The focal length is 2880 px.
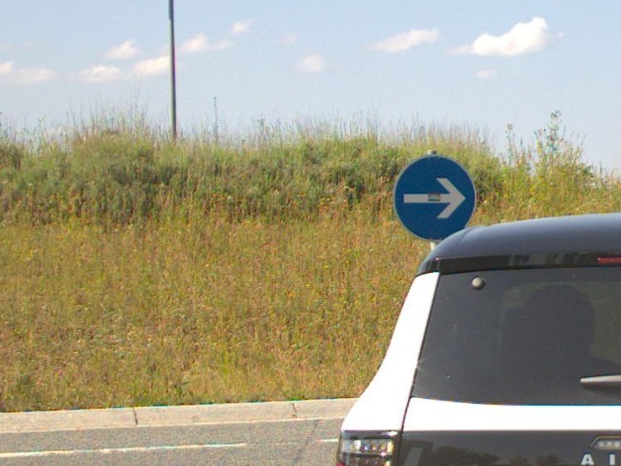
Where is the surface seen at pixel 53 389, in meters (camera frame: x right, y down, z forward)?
(-1.64, 0.99, 18.56)

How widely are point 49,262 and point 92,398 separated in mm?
4637

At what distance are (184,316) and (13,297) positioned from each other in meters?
1.28

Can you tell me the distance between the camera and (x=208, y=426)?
1755cm

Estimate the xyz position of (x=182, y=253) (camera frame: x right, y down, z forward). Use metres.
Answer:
(-1.05, 0.16, 23.78)

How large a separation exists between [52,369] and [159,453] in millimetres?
2607

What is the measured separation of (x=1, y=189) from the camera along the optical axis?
25.3 meters

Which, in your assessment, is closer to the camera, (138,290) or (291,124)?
(138,290)

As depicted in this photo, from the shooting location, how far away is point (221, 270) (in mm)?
22520

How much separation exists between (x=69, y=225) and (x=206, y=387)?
17.1 feet

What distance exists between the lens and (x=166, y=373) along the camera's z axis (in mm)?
20079

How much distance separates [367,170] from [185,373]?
694cm

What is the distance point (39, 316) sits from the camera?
2146cm

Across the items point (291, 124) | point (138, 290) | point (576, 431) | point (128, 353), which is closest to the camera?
point (576, 431)

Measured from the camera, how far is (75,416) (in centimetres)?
1764

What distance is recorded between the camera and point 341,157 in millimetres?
27063

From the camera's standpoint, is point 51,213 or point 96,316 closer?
point 96,316

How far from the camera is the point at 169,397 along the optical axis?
60.2ft

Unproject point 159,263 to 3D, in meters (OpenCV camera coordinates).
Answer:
(-1.16, 0.23, 22.42)

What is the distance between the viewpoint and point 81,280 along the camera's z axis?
22.3m

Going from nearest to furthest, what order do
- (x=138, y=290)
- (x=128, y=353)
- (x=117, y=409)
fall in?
1. (x=117, y=409)
2. (x=128, y=353)
3. (x=138, y=290)

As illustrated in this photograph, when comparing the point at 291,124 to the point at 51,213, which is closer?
the point at 51,213

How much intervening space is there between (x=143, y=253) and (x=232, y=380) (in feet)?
15.6
